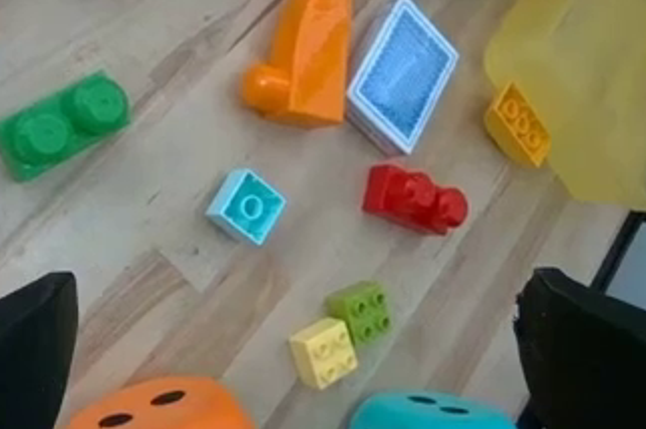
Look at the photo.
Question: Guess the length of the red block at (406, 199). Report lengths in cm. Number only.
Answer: 6.7

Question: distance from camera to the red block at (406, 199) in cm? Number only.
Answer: 41.5

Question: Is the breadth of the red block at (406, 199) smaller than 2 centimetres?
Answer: No.

